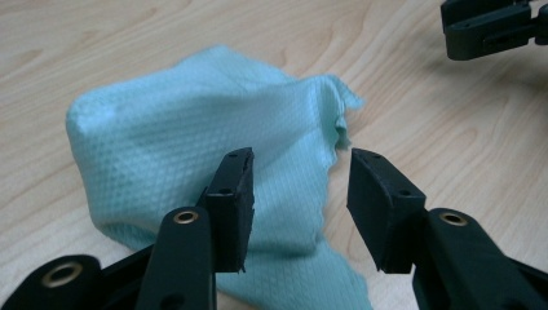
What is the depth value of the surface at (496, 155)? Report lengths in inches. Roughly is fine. Approx. 7 inches.
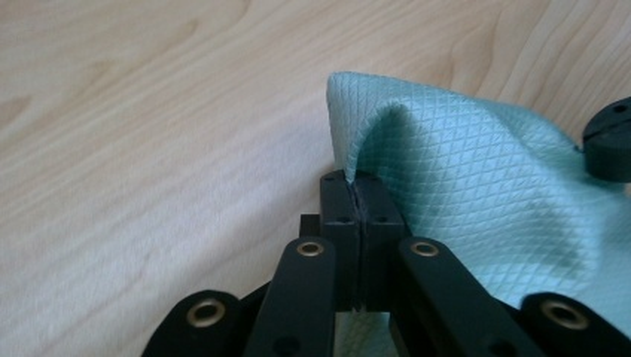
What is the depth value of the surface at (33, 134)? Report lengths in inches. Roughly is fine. Approx. 5 inches.
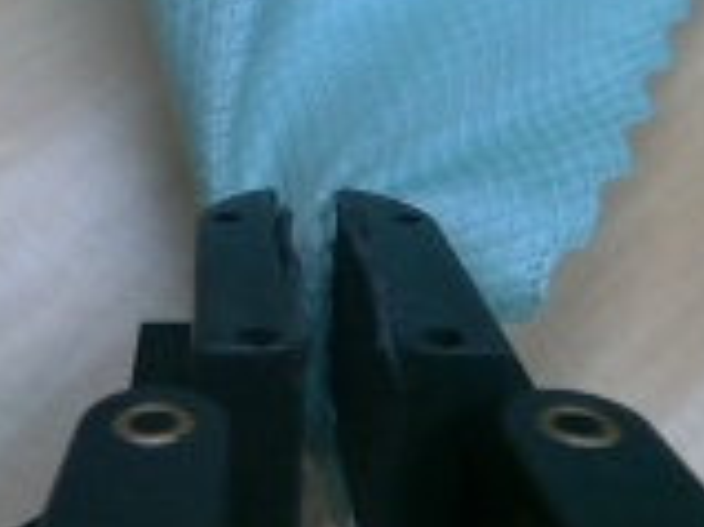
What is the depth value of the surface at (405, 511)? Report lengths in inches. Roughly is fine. Approx. 3 inches.
